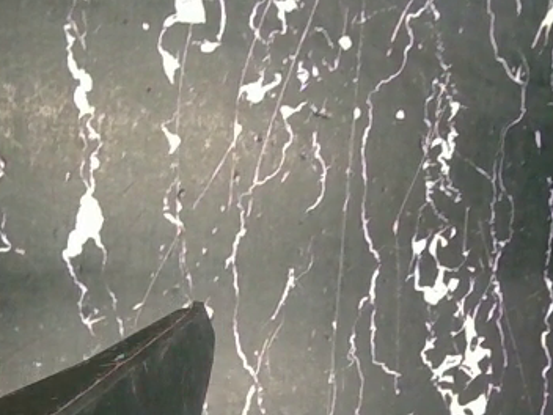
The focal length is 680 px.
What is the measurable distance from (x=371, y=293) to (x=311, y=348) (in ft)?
0.145

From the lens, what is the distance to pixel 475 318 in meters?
0.395

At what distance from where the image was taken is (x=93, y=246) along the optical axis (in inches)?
12.36

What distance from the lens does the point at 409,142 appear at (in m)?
0.371

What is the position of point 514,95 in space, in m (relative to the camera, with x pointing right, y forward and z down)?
(0.144, 0.397, -0.068)

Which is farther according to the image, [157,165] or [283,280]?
[283,280]

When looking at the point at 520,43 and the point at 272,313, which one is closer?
the point at 272,313

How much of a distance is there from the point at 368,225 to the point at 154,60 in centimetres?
13.5

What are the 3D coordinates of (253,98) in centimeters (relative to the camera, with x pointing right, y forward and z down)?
(-0.9, 33.7, -5.2)

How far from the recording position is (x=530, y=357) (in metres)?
0.414

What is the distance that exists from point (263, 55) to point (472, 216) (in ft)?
0.502

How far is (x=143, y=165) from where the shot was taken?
0.320 m

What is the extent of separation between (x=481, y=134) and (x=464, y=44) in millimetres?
52

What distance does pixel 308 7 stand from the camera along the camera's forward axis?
1.131ft

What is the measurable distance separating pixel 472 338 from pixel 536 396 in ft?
0.235

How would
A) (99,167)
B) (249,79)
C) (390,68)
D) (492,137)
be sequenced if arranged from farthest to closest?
(492,137), (390,68), (249,79), (99,167)

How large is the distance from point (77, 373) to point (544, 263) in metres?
0.364

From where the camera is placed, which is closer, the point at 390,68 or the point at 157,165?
the point at 157,165

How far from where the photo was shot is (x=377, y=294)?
369mm

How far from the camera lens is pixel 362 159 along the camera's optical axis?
0.361m

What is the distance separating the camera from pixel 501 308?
1.322 feet

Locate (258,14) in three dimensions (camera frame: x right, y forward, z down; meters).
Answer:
(-0.007, 0.335, -0.092)

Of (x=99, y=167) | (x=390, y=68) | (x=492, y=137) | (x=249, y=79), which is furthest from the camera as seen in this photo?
(x=492, y=137)
